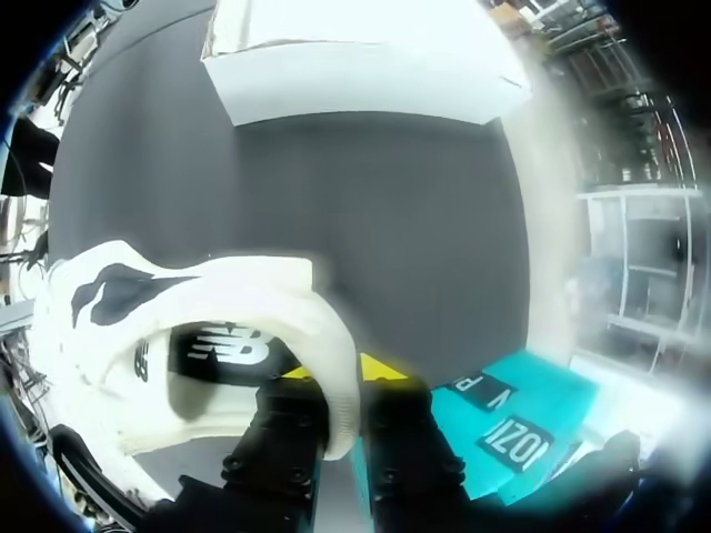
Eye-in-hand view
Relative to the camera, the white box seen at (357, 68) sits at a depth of 12.5 centimeters.
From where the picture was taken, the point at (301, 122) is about 18.6 centimeters away.
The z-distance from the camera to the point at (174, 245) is 17.5 centimeters.
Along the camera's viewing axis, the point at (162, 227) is 17.0 centimeters out.
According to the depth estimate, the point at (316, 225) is 20.0 centimeters from the camera.
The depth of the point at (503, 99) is 15.3 centimeters.
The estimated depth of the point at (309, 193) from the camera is 19.6 centimeters.
